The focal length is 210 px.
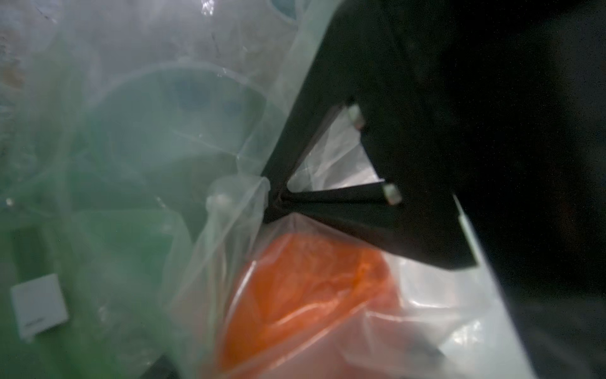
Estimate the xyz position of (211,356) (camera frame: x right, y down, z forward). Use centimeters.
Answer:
(-3.5, 6.1, 8.3)

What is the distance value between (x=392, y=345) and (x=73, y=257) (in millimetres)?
132

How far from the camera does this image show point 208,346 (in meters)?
0.081

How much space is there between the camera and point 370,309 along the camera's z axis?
0.105m

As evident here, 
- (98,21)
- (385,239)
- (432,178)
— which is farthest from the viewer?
(98,21)

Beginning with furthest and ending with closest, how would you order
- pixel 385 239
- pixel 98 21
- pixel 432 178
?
pixel 98 21 > pixel 385 239 > pixel 432 178

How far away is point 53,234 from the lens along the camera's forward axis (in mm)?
82

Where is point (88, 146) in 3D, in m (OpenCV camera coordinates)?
(-0.086, -0.017, 0.086)

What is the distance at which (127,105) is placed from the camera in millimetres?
91

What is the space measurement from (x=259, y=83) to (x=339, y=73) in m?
0.071

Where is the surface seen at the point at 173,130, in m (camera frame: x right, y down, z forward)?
(-0.057, -0.025, 0.096)

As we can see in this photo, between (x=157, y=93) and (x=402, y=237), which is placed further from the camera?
(x=157, y=93)

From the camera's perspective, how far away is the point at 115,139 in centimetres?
8.9

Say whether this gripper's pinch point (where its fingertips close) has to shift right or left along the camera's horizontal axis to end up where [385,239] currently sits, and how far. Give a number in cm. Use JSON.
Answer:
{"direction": "right", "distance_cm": 2.7}

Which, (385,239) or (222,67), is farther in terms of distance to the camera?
(222,67)

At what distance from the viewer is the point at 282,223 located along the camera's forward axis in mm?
108

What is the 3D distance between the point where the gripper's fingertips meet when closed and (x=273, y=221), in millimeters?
40

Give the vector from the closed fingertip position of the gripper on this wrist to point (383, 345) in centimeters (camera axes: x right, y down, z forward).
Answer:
(3.7, 1.3, -0.2)

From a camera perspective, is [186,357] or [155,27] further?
[155,27]

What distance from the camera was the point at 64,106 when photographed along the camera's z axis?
3.31 inches

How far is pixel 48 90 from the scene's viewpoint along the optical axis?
83 mm

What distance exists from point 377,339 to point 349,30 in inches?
4.48

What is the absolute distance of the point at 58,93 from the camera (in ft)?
0.275

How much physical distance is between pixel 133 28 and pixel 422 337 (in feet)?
0.680

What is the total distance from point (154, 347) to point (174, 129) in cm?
8.9
